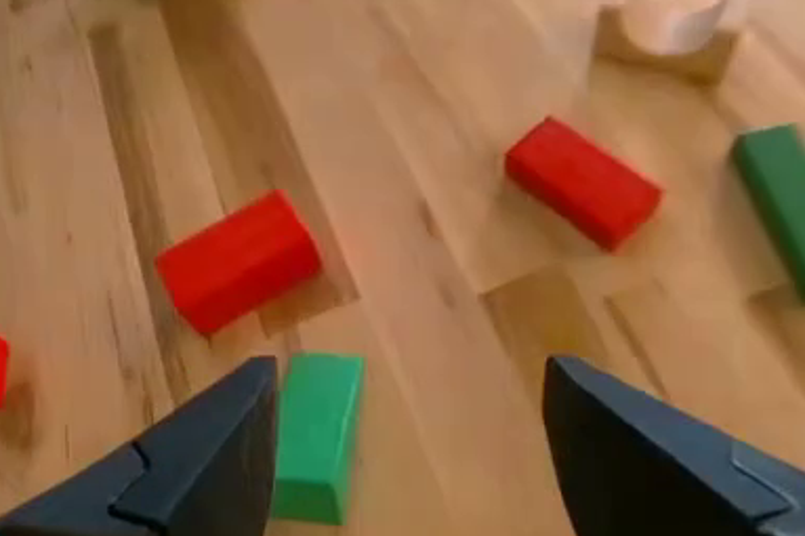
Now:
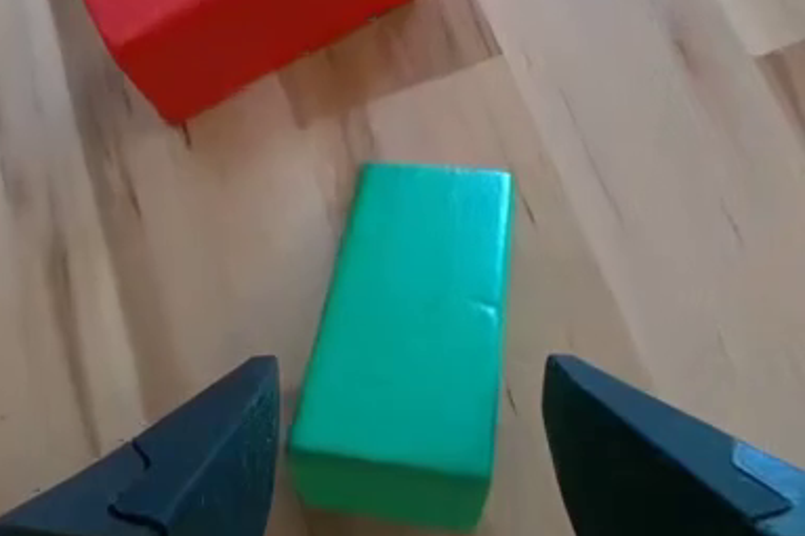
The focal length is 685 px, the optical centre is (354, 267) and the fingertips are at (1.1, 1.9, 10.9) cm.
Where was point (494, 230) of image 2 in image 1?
[353, 383]
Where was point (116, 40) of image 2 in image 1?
[181, 305]
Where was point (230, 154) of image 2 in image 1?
[231, 351]
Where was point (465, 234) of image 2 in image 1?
[340, 385]
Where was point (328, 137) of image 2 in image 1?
[278, 341]
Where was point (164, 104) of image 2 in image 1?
[200, 328]
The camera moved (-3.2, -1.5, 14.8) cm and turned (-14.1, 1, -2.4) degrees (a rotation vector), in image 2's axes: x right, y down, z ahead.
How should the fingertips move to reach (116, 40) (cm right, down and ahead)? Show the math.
Same point in image 1: (181, 305)
Lens distortion: small
Without the rotation = (181, 305) rotated by (14.1, -1, 2.4) degrees = (167, 127)
Disparity in y = 127 − 40 = 87 px
Pixels from centre = 127 − 267 = -140 px
Depth = (focal length × move down − pixels from centre × move ahead) ÷ disparity = (685 × (-1.5) − (-140) × 14.8) ÷ 87 = (-1027.5 − (-2072)) ÷ 87 = 1044.5 ÷ 87 = 12.0 cm
Right of the camera = (x − centre x) × depth ÷ focal length = (116 − 354) × 12.0 ÷ 685 = -4.2 cm
Down from the camera = (y − centre y) × depth ÷ focal length = (40 − 267) × 12.0 ÷ 685 = -4.0 cm
Offset = (right, down, depth) − fingertips = (-4.2, -4.0, 12.0) − (1.1, 1.9, 10.9) = (-5.3, -5.9, 1.1) cm
Between the fingers? no
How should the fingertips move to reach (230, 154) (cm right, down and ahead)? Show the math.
Same point in image 1: (231, 351)
Lens distortion: small
Without the rotation = (231, 351) rotated by (14.1, -1, 2.4) degrees = (219, 176)
Disparity in y = 176 − 154 = 22 px
Pixels from centre = 176 − 267 = -91 px
Depth = (focal length × move down − pixels from centre × move ahead) ÷ disparity = (685 × (-1.5) − (-91) × 14.8) ÷ 22 = (-1027.5 − (-1346.8)) ÷ 22 = 319.3 ÷ 22 = 14.5 cm
Right of the camera = (x − centre x) × depth ÷ focal length = (230 − 354) × 14.5 ÷ 685 = -2.6 cm
Down from the camera = (y − centre y) × depth ÷ focal length = (154 − 267) × 14.5 ÷ 685 = -2.4 cm
Offset = (right, down, depth) − fingertips = (-2.6, -2.4, 14.5) − (1.1, 1.9, 10.9) = (-3.7, -4.3, 3.6) cm
Between the fingers? no
